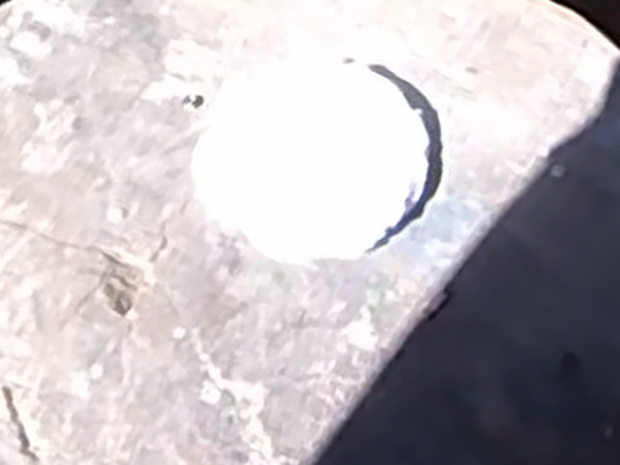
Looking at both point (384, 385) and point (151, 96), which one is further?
point (151, 96)

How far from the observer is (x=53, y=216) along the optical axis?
882 millimetres

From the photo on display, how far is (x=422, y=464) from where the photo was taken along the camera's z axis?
2.544 feet

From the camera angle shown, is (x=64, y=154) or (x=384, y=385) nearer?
(x=384, y=385)

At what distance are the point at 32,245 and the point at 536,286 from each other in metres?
0.352

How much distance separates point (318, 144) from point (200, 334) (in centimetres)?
16.6

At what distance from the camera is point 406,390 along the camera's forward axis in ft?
2.631

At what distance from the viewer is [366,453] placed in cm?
78.4

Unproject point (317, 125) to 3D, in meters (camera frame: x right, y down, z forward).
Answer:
(0.005, -0.078, 0.898)

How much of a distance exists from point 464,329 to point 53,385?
0.274 m

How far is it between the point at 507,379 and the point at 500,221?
12.2cm

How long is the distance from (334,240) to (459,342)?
4.50 inches

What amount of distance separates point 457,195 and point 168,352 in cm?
23.1

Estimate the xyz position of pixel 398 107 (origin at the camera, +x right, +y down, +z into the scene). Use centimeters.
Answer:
(6.4, -9.0, 88.8)

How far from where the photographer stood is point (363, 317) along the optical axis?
0.830m

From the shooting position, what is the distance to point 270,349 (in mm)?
824

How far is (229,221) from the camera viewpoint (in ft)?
2.863

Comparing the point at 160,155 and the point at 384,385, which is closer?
the point at 384,385

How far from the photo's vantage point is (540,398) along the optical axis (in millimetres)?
794

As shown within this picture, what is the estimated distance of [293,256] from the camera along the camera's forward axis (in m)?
0.854

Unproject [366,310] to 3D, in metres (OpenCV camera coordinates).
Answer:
(0.038, 0.053, 0.831)
